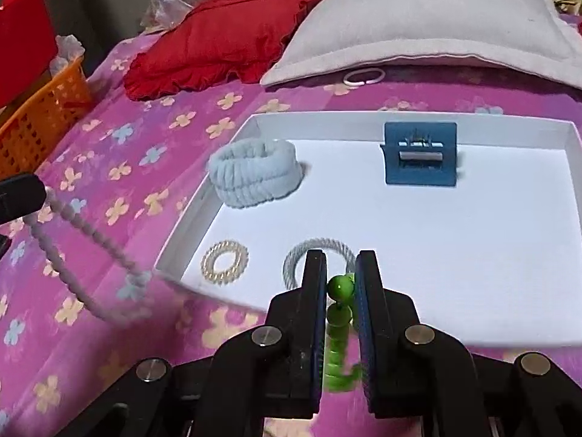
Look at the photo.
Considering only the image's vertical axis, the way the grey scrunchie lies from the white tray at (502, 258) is up.
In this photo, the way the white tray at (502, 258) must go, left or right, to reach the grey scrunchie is left.
